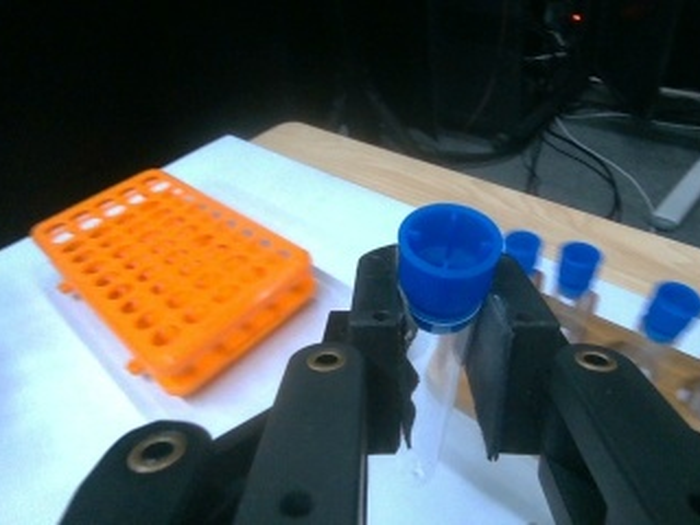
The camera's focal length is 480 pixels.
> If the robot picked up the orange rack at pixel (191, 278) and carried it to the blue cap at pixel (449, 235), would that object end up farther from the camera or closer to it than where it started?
closer
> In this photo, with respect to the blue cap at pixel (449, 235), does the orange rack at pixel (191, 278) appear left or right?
left
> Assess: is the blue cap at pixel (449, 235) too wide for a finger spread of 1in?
Nope.
